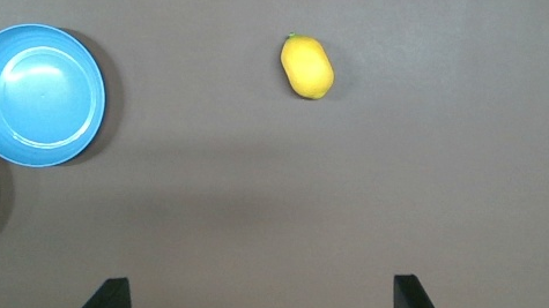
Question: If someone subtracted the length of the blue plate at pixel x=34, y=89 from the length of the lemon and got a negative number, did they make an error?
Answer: no

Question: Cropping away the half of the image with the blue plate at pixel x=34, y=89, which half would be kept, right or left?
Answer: right

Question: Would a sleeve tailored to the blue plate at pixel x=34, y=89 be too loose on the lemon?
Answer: yes

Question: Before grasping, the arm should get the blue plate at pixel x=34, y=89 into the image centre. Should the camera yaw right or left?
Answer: left

